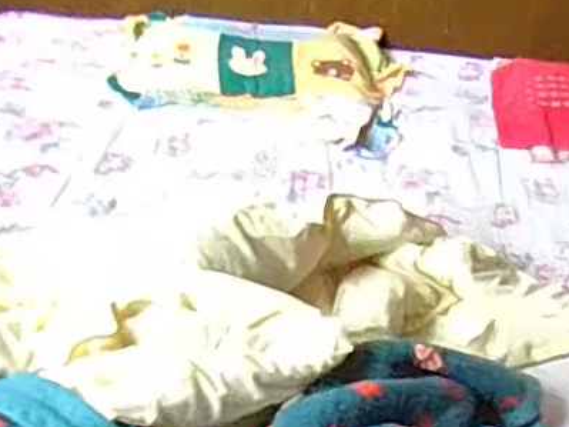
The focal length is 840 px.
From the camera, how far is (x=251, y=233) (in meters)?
1.048

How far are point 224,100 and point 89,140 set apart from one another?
0.289 metres

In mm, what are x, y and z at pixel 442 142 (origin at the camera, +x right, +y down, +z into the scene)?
(308, -138, 1614)

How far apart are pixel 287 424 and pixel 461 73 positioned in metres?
1.171

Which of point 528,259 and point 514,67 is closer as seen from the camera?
point 528,259

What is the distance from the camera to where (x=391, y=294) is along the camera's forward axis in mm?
1130

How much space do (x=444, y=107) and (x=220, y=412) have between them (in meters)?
0.995

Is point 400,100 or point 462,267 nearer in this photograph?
point 462,267

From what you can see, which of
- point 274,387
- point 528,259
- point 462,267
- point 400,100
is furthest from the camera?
point 400,100

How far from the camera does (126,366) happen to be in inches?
35.37

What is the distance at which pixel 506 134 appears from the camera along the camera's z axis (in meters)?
1.649

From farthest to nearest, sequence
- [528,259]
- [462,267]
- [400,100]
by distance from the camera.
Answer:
[400,100], [528,259], [462,267]

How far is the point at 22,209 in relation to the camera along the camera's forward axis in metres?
1.368

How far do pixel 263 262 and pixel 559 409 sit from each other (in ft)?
1.470

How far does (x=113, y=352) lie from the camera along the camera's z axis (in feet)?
2.961

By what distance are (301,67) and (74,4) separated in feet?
1.798

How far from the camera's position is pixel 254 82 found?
169.2 cm

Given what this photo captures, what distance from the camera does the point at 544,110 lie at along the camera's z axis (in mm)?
1675

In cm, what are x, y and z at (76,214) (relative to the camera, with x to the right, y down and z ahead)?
(-33.0, 0.3, 134.2)

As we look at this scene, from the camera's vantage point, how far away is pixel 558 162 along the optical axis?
5.240 feet

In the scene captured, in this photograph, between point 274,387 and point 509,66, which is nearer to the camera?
point 274,387

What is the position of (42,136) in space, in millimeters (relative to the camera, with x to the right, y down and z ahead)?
(-432, -137, 1512)

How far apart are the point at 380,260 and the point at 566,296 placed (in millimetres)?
288
